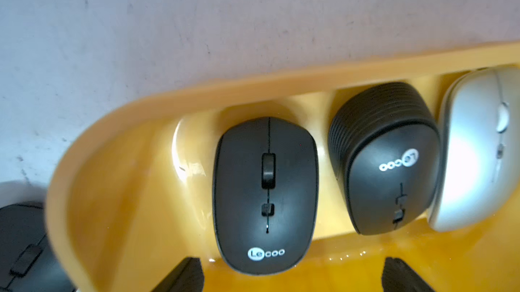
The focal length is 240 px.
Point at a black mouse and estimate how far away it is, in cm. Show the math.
Pixel: (265, 196)
Edge pixels: (265, 117), (265, 275)
Size in the image = 275 − 117 = 158 px
True size ≈ 8.7 cm
Depth = focal length × true size ÷ size in the image = 240 × 8.7 ÷ 158 = 13.2 cm
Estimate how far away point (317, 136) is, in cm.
14.7
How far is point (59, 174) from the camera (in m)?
0.07
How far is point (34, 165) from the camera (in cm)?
13.1
